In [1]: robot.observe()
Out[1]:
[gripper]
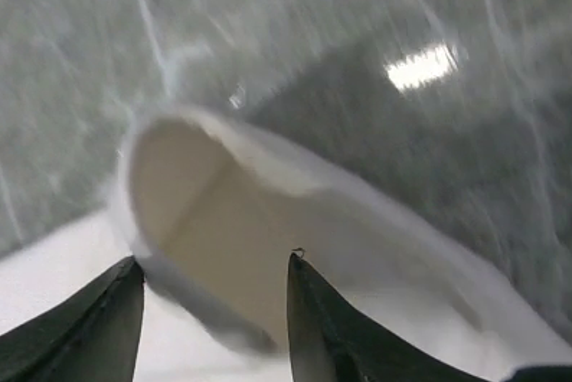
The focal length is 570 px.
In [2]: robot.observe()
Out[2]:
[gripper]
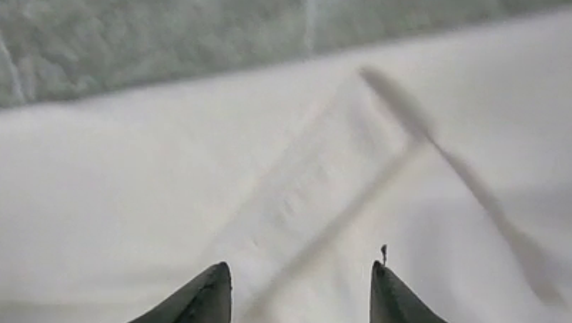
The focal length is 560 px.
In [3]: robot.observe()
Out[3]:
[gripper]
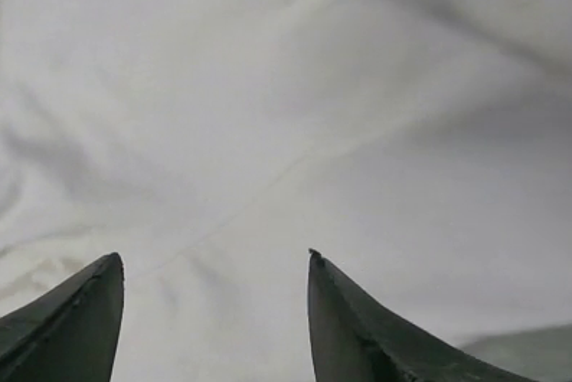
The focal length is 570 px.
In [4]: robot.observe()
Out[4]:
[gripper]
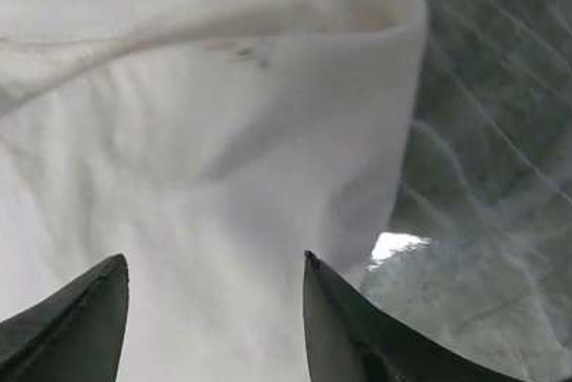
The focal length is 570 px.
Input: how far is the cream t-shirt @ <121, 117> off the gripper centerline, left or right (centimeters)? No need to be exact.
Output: Left: 3 cm.
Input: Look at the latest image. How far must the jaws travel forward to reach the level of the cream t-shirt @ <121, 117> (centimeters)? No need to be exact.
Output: Roughly 5 cm.
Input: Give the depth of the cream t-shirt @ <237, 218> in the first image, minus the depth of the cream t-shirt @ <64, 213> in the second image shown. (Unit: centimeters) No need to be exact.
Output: -13 cm.
